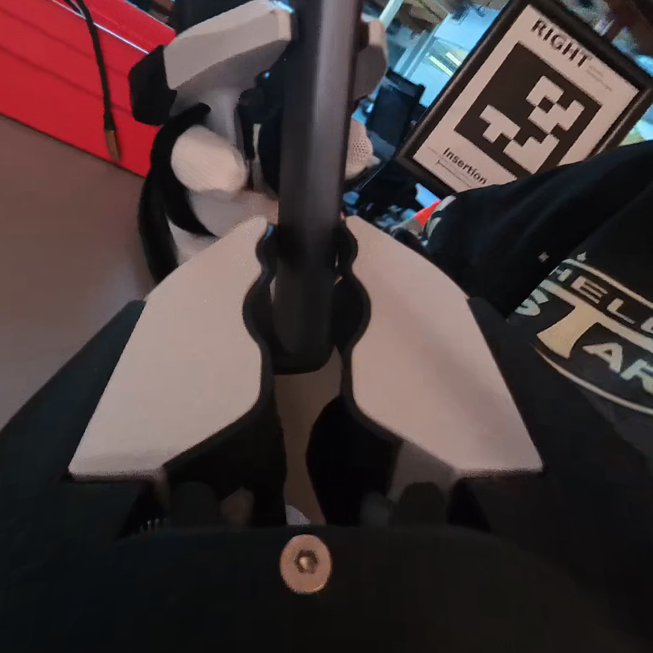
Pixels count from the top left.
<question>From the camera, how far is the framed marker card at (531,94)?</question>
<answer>It's about 586 millimetres away.</answer>
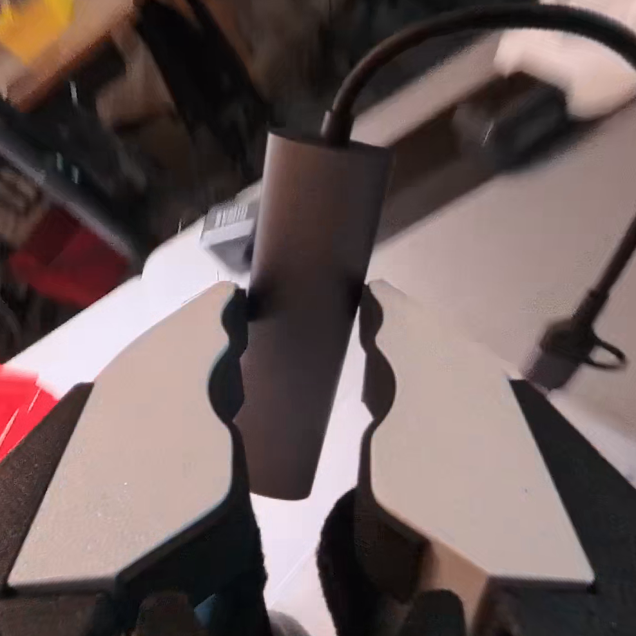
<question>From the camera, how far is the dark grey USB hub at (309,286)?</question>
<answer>It's about 127 millimetres away.</answer>
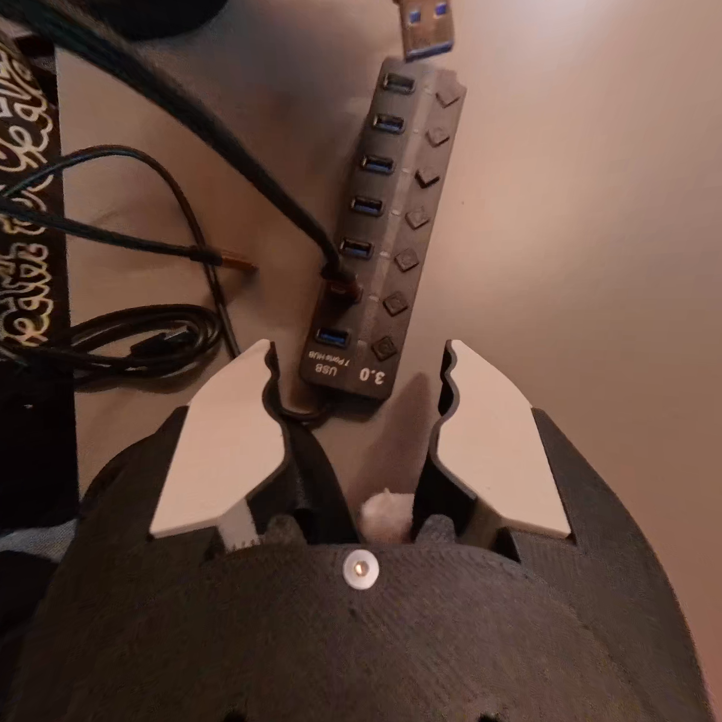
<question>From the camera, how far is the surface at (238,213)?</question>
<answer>It's about 174 millimetres away.</answer>
